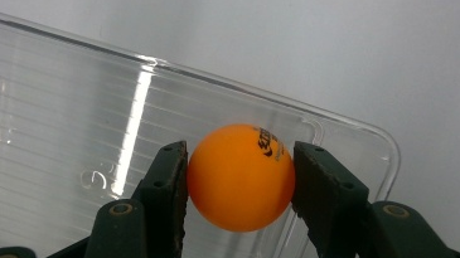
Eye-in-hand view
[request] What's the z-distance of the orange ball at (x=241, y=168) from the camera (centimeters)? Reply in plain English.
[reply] The range from the camera to the orange ball at (x=241, y=168) is 8.1 cm.
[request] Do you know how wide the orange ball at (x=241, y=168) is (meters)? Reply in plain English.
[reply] The physical width of the orange ball at (x=241, y=168) comes out to 0.034 m.
